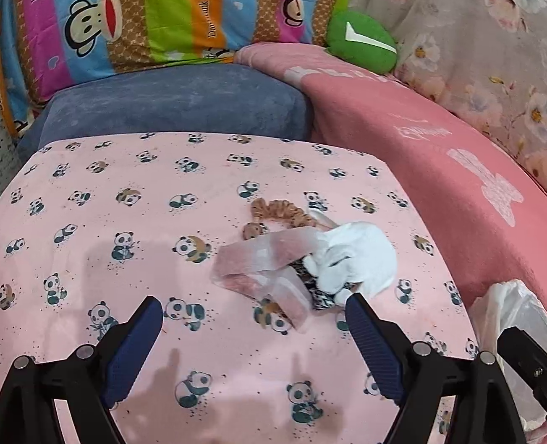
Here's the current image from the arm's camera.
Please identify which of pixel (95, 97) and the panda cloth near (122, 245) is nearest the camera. The panda cloth near (122, 245) is closer to the camera.
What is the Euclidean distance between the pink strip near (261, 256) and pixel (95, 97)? Around 60 cm.
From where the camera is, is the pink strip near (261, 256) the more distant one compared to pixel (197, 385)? yep
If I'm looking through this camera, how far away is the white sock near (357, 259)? 23 cm or so.
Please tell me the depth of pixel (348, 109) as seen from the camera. 56 cm, roughly.
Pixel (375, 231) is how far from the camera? Roughly 25 cm from the viewpoint.
